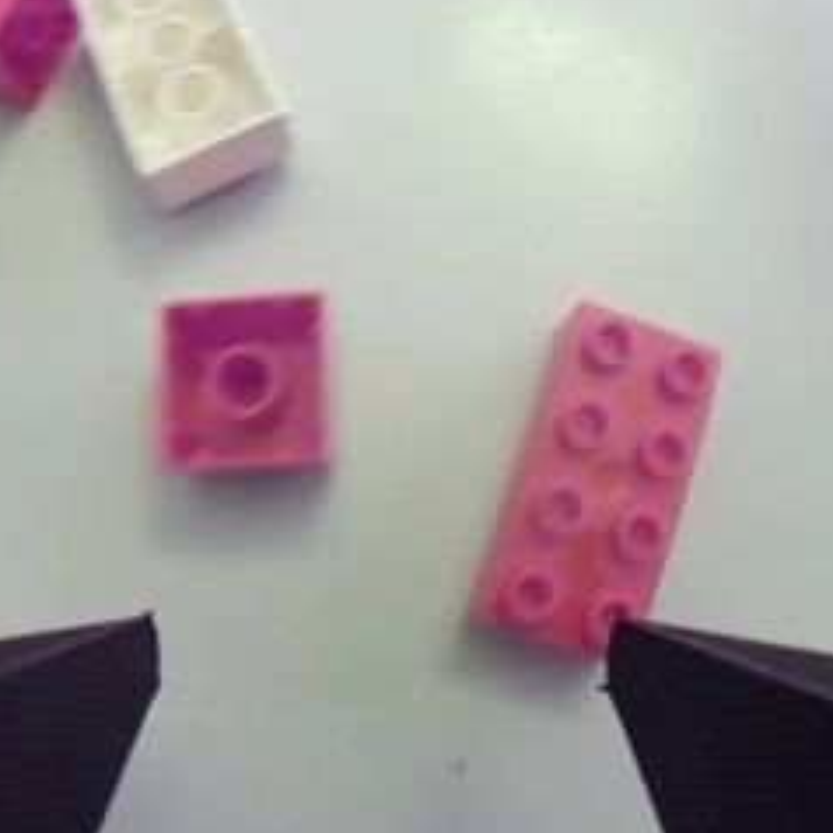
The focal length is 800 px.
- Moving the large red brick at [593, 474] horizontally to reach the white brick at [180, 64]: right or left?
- left
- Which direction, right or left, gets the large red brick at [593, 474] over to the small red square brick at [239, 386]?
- left
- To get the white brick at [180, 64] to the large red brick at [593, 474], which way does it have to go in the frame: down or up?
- down
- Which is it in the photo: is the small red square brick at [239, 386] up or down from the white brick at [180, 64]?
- down
